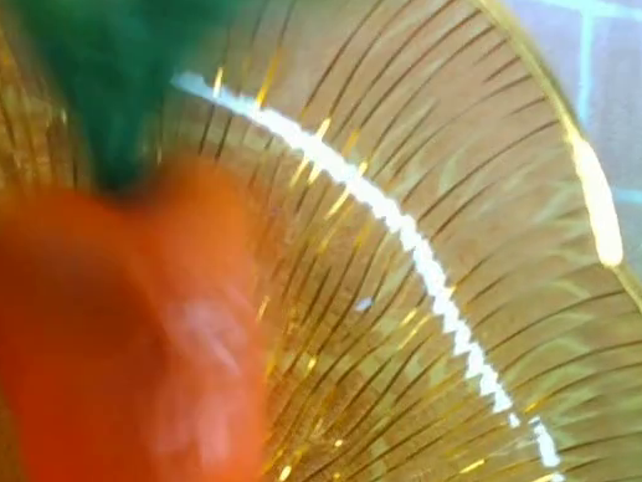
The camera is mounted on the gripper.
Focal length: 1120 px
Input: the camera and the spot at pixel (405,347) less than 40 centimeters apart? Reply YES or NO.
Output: YES
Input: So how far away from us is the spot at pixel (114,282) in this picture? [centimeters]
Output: 15.3 centimeters
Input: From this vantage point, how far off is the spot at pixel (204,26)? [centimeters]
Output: 16.6 centimeters
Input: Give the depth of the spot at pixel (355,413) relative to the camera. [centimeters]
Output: 21.3 centimeters
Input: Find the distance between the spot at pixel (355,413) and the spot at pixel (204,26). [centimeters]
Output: 8.3 centimeters
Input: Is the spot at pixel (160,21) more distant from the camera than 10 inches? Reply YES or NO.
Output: NO
